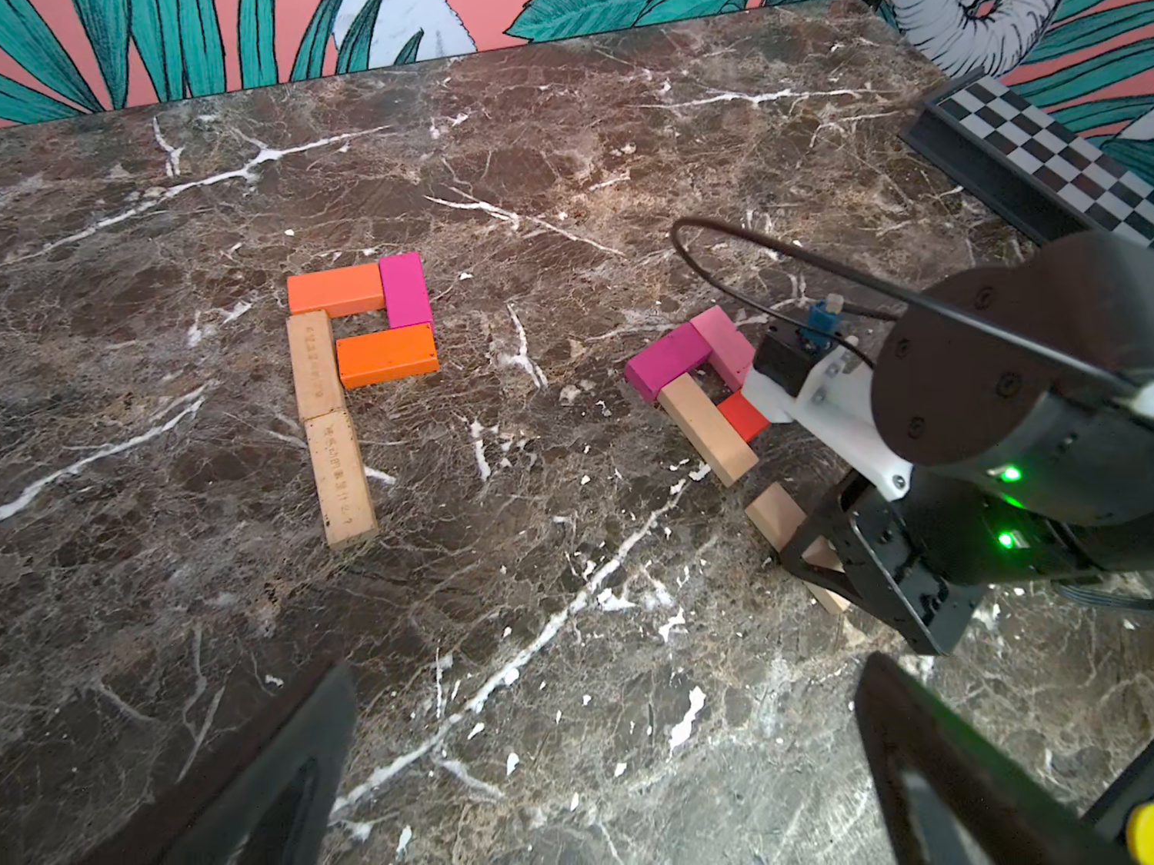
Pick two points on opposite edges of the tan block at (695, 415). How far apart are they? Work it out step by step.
True span ≈ 7.4 cm
Endpoints: (669, 384), (743, 473)
Span in pixels = sqrt((743 - 669)^2 + (473 - 384)^2) = 116 px
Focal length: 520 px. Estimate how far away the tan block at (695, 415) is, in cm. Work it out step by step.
Distance from the camera = focal length * true span / span in pixels = 520 * 7.4 / 116 = 33.2 cm
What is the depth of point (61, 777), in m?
0.23
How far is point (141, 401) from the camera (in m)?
0.32
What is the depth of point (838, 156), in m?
0.53
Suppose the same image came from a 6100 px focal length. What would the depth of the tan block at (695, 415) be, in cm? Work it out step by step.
Distance from the camera = focal length * true span / span in pixels = 6100 * 7.4 / 116 = 389.1 cm
